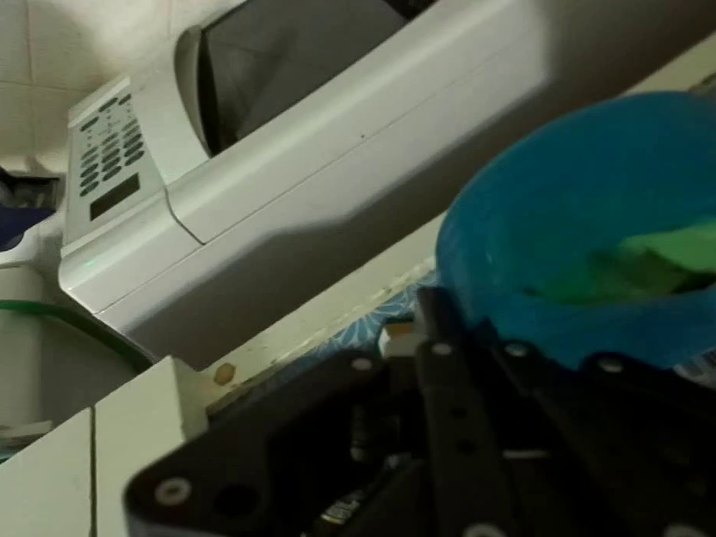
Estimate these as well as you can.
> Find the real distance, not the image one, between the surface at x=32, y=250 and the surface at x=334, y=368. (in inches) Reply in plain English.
Roughly 21.9 inches.
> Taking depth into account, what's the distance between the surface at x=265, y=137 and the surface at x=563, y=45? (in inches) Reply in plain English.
It's about 6.9 inches.
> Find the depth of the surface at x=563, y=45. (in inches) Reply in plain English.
Roughly 12.7 inches.
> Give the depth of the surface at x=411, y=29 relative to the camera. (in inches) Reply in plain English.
The surface at x=411, y=29 sits about 12.1 inches away.
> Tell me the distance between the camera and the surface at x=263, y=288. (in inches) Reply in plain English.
Looks like 14.3 inches.
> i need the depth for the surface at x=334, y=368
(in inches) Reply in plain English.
It's about 4.7 inches away.
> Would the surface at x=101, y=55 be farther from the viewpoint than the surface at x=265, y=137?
Yep.
